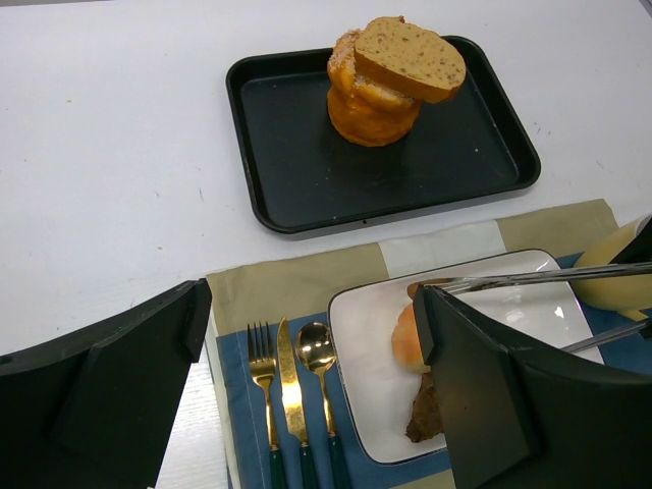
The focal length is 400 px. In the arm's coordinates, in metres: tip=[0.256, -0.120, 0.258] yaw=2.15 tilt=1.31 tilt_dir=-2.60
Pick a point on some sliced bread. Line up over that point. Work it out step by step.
Sliced bread: pixel (403, 56)
Spot straight below the gripper: (287, 374)
Error right in the image ≈ 0.097 m
Error up in the image ≈ 0.287 m
Image right, in the arm's axes = (cos(yaw), sin(yaw)) = (cos(2.15), sin(2.15)) = (-0.547, 0.837)
Image up, in the arm's axes = (-sin(yaw), cos(yaw)) = (-0.837, -0.547)
Move = error right × image right + error up × image up = 0.097 × (-0.547, 0.837) + 0.287 × (-0.837, -0.547) = (-0.293, -0.076) m
Goal = tip + move = (0.256, -0.120) + (-0.293, -0.076) = (-0.037, -0.196) m
Distance to move = √((-0.293)² + (-0.076)²) = 0.303 m
Lined up before the move (within 0.02 m)? 0.303 ≥ 0.02, so no
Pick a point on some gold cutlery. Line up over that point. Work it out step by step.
Gold cutlery: pixel (259, 341)
Spot straight below the gripper: (287, 374)
Error right in the image ≈ -0.028 m
Error up in the image ≈ 0.029 m
Image right, in the arm's axes = (cos(yaw), sin(yaw)) = (cos(2.15), sin(2.15)) = (-0.547, 0.837)
Image up, in the arm's axes = (-sin(yaw), cos(yaw)) = (-0.837, -0.547)
Move = error right × image right + error up × image up = -0.028 × (-0.547, 0.837) + 0.029 × (-0.837, -0.547) = (-0.009, -0.039) m
Goal = tip + move = (0.256, -0.120) + (-0.009, -0.039) = (0.247, -0.159) m
Distance to move = √((-0.009)² + (-0.039)²) = 0.040 m
Lined up before the move (within 0.02 m)? 0.040 ≥ 0.02, so no
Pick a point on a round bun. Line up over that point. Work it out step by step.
Round bun: pixel (405, 346)
Spot straight below the gripper: (287, 374)
Error right in the image ≈ 0.099 m
Error up in the image ≈ 0.019 m
Image right, in the arm's axes = (cos(yaw), sin(yaw)) = (cos(2.15), sin(2.15)) = (-0.547, 0.837)
Image up, in the arm's axes = (-sin(yaw), cos(yaw)) = (-0.837, -0.547)
Move = error right × image right + error up × image up = 0.099 × (-0.547, 0.837) + 0.019 × (-0.837, -0.547) = (-0.070, 0.072) m
Goal = tip + move = (0.256, -0.120) + (-0.070, 0.072) = (0.186, -0.048) m
Distance to move = √((-0.070)² + 0.072²) = 0.100 m
Lined up before the move (within 0.02 m)? 0.100 ≥ 0.02, so no
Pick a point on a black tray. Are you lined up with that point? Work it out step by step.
Black tray: pixel (467, 148)
Spot straight below the gripper: (287, 374)
Error right in the image ≈ 0.209 m
Error up in the image ≈ 0.272 m
Image right, in the arm's axes = (cos(yaw), sin(yaw)) = (cos(2.15), sin(2.15)) = (-0.547, 0.837)
Image up, in the arm's axes = (-sin(yaw), cos(yaw)) = (-0.837, -0.547)
Move = error right × image right + error up × image up = 0.209 × (-0.547, 0.837) + 0.272 × (-0.837, -0.547) = (-0.342, 0.026) m
Goal = tip + move = (0.256, -0.120) + (-0.342, 0.026) = (-0.086, -0.094) m
Distance to move = √((-0.342)² + 0.026²) = 0.343 m
Lined up (within 0.02 m)? 0.343 ≥ 0.02, so no
